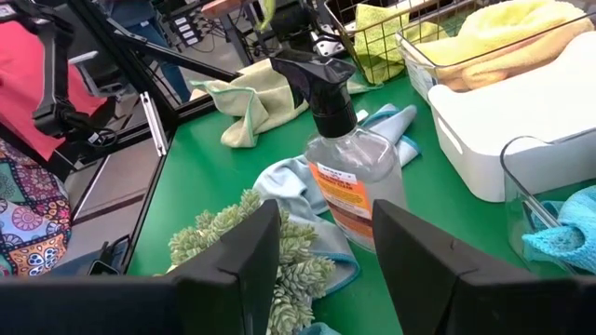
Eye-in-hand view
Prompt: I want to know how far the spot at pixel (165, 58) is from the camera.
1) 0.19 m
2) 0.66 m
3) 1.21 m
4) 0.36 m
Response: 2

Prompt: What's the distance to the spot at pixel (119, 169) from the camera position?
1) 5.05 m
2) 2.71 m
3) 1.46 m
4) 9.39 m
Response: 2

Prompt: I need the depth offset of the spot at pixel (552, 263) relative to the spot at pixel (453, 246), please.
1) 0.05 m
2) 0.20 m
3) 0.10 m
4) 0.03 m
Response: 2

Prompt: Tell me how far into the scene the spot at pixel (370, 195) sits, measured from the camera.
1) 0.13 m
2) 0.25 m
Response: 2

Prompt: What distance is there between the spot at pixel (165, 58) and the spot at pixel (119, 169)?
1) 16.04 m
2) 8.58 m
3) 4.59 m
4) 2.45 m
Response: 4

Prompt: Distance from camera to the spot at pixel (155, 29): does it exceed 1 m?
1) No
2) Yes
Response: 2

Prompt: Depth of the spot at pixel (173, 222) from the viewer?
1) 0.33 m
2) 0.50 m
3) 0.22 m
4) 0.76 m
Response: 2

